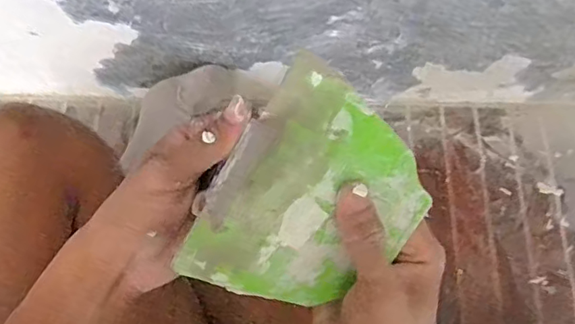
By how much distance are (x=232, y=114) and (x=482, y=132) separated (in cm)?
44.1

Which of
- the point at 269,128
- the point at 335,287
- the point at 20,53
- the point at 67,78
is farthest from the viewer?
the point at 67,78

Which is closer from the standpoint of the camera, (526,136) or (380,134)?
(380,134)

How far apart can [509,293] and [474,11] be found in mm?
290

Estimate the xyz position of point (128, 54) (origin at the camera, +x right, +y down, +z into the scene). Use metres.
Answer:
(-0.158, -0.107, 0.528)

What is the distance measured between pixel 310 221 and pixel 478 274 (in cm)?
35.2

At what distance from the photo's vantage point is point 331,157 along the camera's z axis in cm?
26.8

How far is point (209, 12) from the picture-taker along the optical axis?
18.28 inches

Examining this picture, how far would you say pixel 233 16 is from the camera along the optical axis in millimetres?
471

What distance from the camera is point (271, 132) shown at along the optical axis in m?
0.258

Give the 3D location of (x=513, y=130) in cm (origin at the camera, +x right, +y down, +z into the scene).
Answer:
(26.5, -3.6, 63.5)

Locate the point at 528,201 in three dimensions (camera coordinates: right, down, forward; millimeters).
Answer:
(270, 44, 607)

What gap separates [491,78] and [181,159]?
0.425 metres

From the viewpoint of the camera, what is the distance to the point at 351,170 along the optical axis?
272mm

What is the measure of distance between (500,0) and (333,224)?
0.983 feet

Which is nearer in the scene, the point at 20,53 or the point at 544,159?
the point at 20,53

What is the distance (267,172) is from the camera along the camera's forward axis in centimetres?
26.3

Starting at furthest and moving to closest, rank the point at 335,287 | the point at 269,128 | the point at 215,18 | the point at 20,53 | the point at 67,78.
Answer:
the point at 67,78 → the point at 20,53 → the point at 215,18 → the point at 335,287 → the point at 269,128

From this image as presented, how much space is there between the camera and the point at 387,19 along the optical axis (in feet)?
1.580

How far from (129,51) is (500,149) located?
1.401 feet

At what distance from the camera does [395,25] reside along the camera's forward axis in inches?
19.30

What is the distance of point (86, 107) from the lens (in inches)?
24.13

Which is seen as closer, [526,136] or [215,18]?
[215,18]
